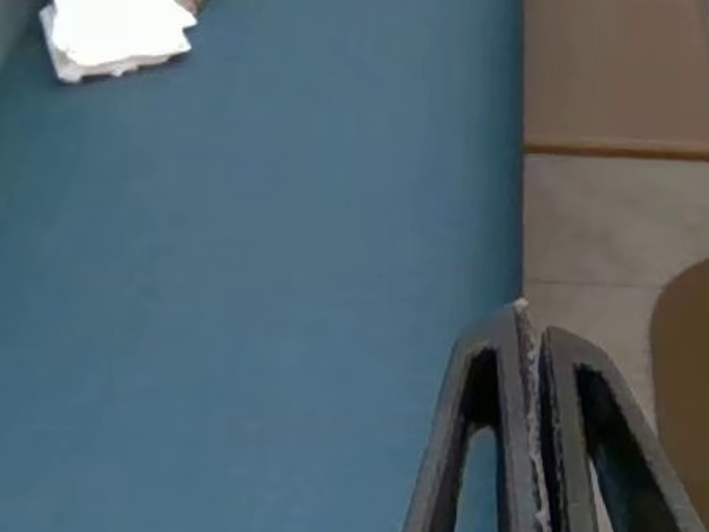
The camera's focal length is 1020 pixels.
Which is nearer to us in this shot, the spot at (669,357) or the spot at (276,209)?
Answer: the spot at (276,209)
Find the distance between the spot at (223,493) and the camera. Round it. Don't use digits.
Answer: sixty-seven centimetres
closer to camera: the spot at (140,495) or the spot at (189,229)?
Answer: the spot at (140,495)
What's the camera's distance to the spot at (11,455)? Round it. Don't use digits.
Answer: seventy-one centimetres
Where along the depth axis is the spot at (39,104), counting from the camera? Round it. Don't use digits.
Answer: one hundred five centimetres
